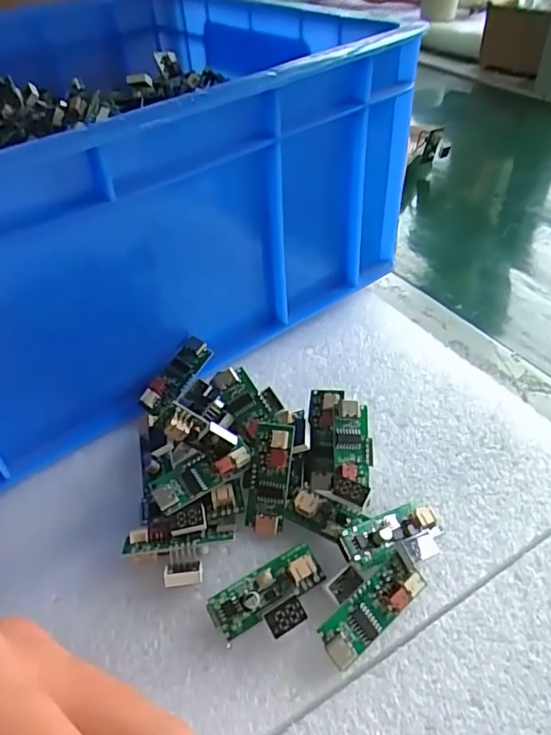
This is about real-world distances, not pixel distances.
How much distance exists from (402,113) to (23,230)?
7.18 inches

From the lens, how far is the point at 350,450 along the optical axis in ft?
0.669

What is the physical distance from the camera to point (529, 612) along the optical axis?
0.559 feet

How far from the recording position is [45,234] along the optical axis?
178mm

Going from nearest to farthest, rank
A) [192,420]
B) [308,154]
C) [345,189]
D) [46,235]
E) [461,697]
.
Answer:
[461,697], [46,235], [192,420], [308,154], [345,189]

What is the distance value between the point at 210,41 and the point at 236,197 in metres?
0.202

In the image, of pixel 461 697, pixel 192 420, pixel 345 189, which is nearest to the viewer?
pixel 461 697

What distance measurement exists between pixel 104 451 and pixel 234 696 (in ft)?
0.364

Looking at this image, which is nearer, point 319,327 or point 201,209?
point 201,209

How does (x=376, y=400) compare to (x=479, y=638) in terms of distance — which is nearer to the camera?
(x=479, y=638)

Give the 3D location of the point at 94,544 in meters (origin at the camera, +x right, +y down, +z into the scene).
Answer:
(-0.067, 0.065, 0.198)

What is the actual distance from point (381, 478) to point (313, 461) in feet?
0.094

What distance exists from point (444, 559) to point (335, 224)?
17.2 cm

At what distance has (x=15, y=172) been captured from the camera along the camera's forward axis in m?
0.160

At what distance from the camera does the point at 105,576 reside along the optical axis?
18.7cm

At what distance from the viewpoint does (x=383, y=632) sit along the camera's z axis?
16.7 cm

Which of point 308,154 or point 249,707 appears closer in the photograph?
point 249,707

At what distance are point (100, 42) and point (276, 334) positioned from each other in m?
0.255

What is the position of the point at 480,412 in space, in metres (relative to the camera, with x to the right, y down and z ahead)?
(0.088, 0.019, 0.233)

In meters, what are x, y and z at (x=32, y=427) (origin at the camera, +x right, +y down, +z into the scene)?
(-0.103, 0.026, 0.228)

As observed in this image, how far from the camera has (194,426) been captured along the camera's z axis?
0.204 m

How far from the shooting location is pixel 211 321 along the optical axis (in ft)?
0.890

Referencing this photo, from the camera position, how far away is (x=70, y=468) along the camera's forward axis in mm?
224
